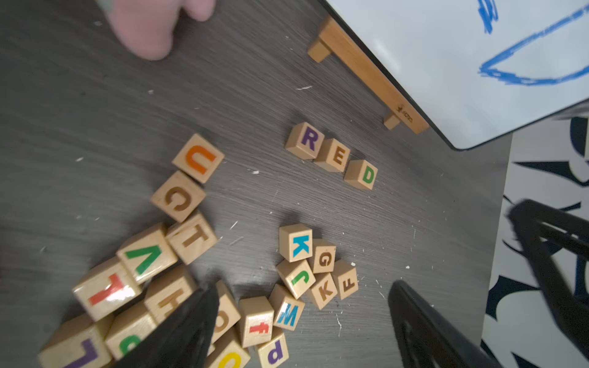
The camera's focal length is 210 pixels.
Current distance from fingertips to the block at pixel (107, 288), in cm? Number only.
14.7
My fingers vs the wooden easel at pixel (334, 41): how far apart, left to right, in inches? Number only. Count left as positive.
-1.5
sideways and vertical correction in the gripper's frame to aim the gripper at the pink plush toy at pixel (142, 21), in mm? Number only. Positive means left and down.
108, -114
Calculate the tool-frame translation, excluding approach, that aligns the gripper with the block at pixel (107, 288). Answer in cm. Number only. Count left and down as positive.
13.6, 4.3
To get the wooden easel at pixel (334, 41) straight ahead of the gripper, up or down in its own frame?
up
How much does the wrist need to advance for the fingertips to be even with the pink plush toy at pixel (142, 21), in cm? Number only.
11.0
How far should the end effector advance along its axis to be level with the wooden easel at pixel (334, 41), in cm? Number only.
19.2
